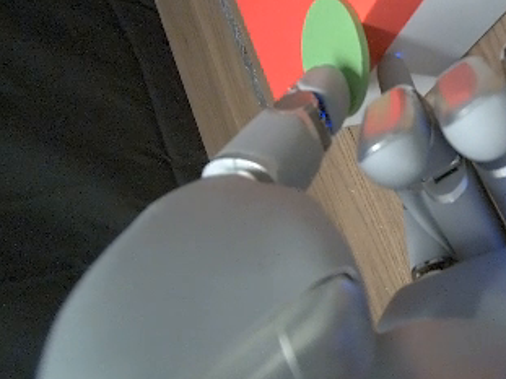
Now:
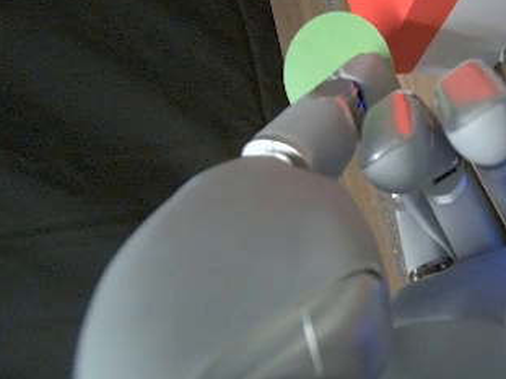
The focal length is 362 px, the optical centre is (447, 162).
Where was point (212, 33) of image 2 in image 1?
[89, 58]
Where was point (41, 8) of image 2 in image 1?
out of view
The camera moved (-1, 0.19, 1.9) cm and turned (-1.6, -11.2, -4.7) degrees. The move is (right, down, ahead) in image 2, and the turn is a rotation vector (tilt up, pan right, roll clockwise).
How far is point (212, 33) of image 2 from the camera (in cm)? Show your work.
Same point in image 1: (89, 58)
Lens distortion: small, but non-square pixels can throw off triangulation
Depth by eye: about 61.4 cm
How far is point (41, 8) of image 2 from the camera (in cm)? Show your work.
Same point in image 1: out of view, so can't triangulate
Depth by eye: about 50.8 cm
